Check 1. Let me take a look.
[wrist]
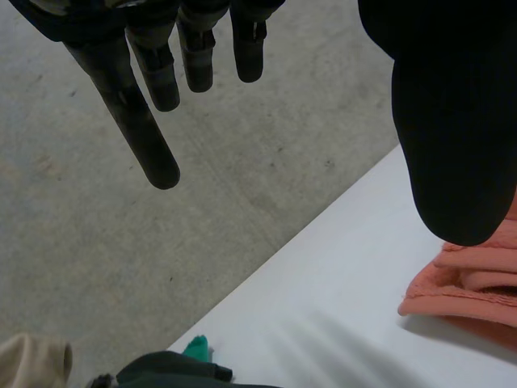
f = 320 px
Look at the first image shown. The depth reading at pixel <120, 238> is 59.9 cm.
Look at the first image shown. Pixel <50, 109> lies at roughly 57.6 cm from the camera.
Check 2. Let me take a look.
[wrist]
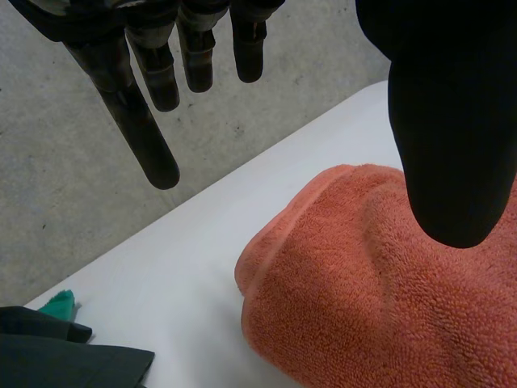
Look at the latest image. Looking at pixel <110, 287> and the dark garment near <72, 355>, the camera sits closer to the dark garment near <72, 355>.
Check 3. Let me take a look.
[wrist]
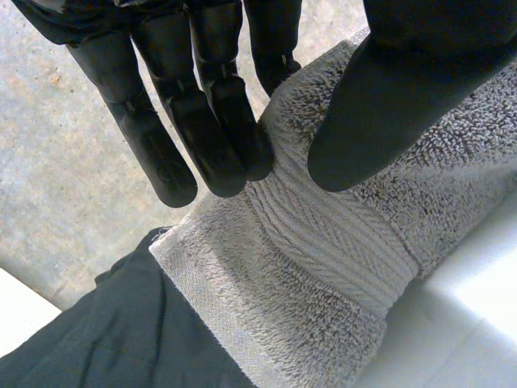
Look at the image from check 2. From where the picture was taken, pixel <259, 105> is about 73.5 cm away.
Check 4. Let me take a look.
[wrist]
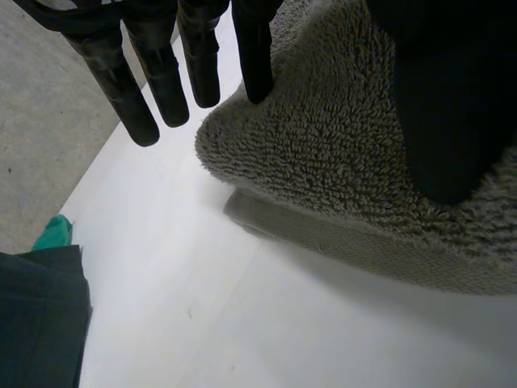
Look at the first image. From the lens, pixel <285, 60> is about 70.8 cm away.
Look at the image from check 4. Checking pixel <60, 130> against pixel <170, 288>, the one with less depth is pixel <170, 288>.
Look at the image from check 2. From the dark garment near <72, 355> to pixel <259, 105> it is 61.0 cm.
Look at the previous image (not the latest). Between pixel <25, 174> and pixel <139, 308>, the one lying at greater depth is pixel <25, 174>.
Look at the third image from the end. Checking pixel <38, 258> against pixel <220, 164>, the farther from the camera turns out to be pixel <220, 164>.
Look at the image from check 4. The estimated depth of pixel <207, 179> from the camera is 25.3 cm.
